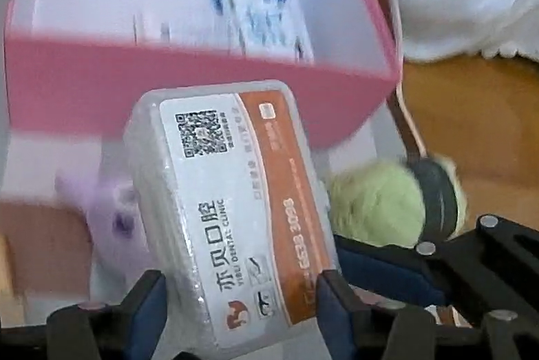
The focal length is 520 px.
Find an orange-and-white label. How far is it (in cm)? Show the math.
Pixel: (233, 221)
Edges: (226, 94), (278, 334)
Size in the image = sqrt((278 - 226)^2 + (334 - 94)^2) = 246 px
Actual size ≈ 7.4 cm
Distance from the camera = focal length * actual size / size in the image = 520 * 7.4 / 246 = 15.6 cm
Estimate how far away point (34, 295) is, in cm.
30.1
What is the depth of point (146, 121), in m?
0.150
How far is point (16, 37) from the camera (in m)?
0.274
